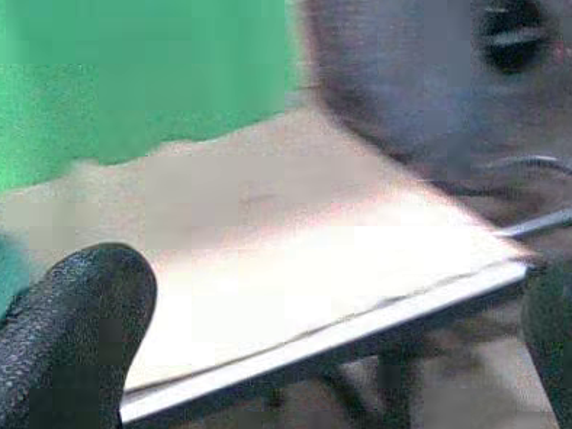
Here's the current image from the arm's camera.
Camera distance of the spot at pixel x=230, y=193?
approx. 48.3 cm
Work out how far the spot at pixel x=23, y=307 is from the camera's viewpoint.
approx. 7.4 cm
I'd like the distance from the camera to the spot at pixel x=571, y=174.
approx. 92.3 cm
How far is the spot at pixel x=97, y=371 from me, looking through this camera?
approx. 7.7 cm
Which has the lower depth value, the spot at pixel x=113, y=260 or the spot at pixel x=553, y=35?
the spot at pixel x=113, y=260
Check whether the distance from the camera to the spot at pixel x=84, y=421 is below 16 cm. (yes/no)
yes
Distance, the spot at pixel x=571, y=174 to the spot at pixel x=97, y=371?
approx. 97.1 cm
